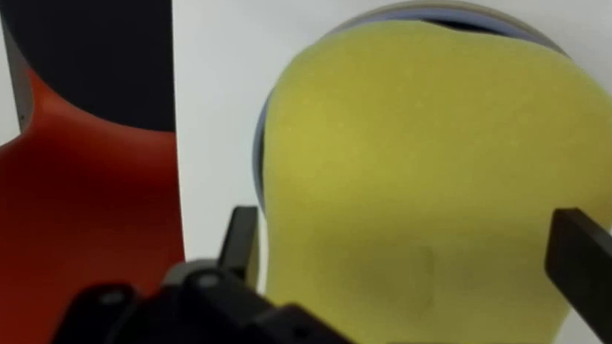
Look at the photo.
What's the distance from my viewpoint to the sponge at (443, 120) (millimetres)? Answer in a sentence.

In this image, the depth of the sponge at (443, 120) is roughly 174 millimetres.

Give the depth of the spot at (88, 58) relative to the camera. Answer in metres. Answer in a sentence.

The spot at (88, 58) is at a depth of 0.727 metres.

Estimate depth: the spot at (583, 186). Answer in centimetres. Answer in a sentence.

From the lens, the spot at (583, 186) is about 17.4 centimetres away.

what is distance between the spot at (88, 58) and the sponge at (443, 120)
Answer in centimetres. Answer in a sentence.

distance from the spot at (88, 58) to the sponge at (443, 120) is roughly 66.1 centimetres

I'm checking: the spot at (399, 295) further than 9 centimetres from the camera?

yes

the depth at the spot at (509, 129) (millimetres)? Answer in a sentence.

The spot at (509, 129) appears at a camera distance of 170 millimetres.

